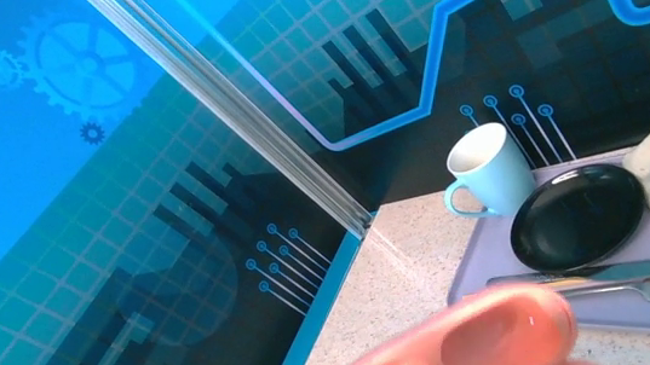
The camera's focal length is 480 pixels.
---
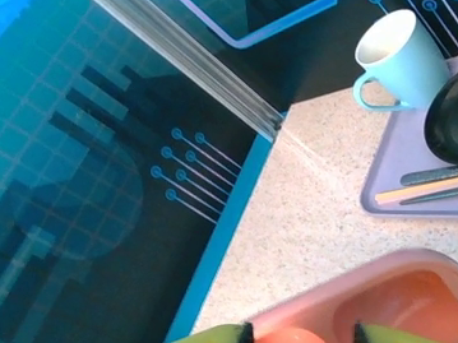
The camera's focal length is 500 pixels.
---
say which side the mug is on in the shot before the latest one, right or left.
Right.
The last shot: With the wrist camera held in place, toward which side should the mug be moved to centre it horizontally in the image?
Left.
